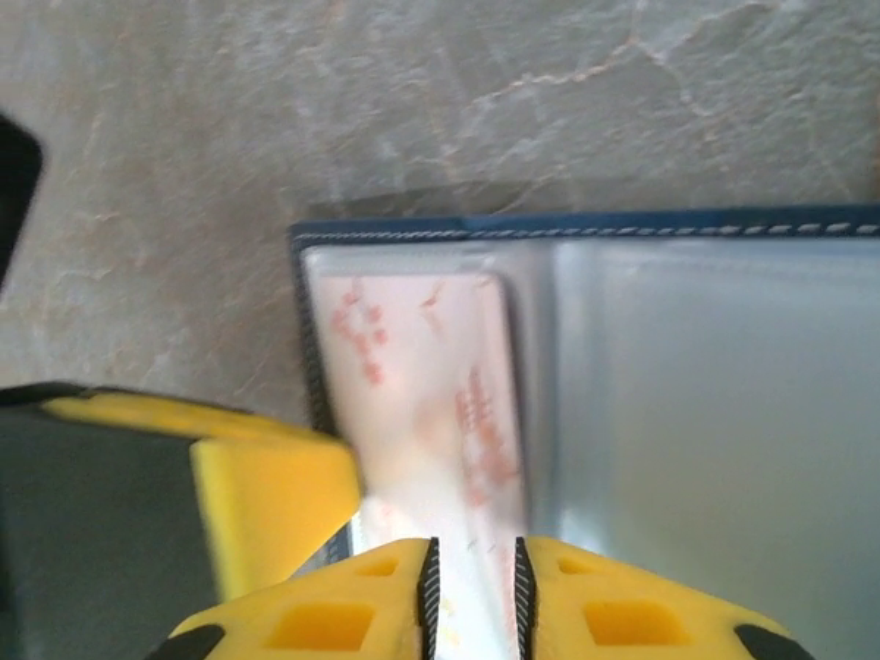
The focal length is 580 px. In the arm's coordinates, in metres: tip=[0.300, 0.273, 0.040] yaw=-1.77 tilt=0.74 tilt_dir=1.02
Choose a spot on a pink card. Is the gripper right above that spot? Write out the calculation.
Pink card: pixel (415, 345)
Going straight down, the gripper lands at: (538, 521)
Gap right in the image ≈ -0.028 m
Gap up in the image ≈ 0.030 m
Image right, in the arm's axes = (cos(yaw), sin(yaw)) = (cos(-1.77), sin(-1.77)) = (-0.198, -0.980)
Image up, in the arm's axes = (-sin(yaw), cos(yaw)) = (0.980, -0.198)
Move = gap right × image right + gap up × image up = -0.028 × (-0.198, -0.980) + 0.030 × (0.980, -0.198) = (0.035, 0.021) m
New position = tip + move = (0.300, 0.273) + (0.035, 0.021) = (0.335, 0.294) m
Length of the move = √(0.035² + 0.021²) = 0.041 m
Lined up (within 0.02 m)? 0.041 ≥ 0.02, so no
